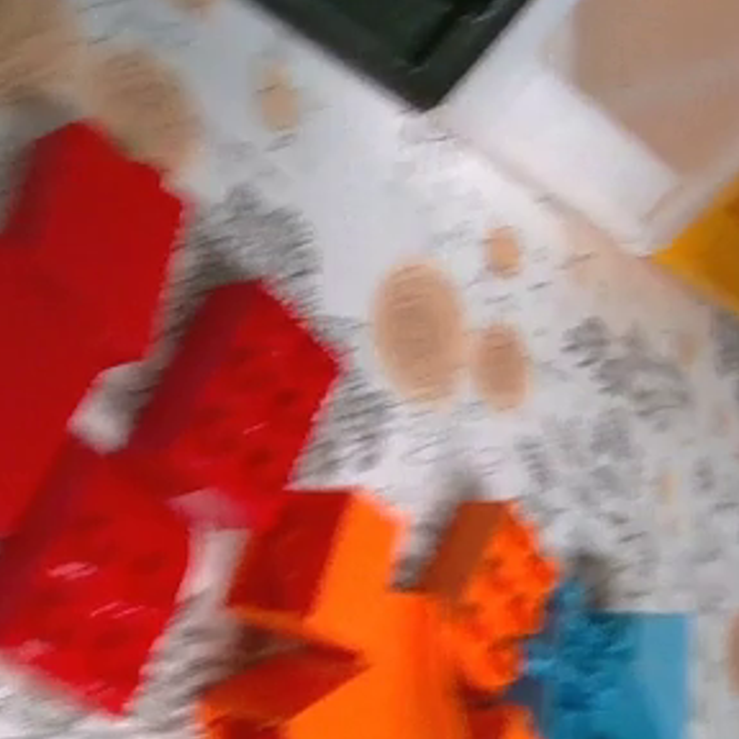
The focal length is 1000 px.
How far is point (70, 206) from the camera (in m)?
0.19
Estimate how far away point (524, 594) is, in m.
0.29
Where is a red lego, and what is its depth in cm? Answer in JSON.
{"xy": [221, 432], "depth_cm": 20.8}
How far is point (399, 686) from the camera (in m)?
0.24
